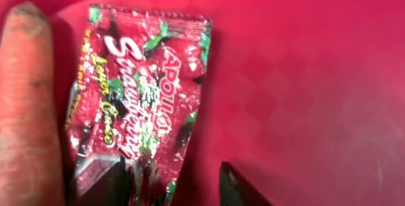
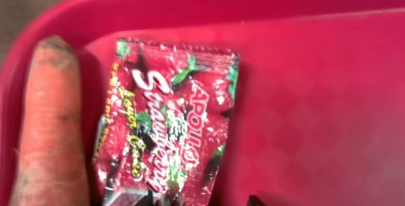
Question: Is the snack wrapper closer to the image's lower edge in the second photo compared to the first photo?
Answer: yes

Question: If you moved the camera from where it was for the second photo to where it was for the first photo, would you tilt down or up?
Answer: down

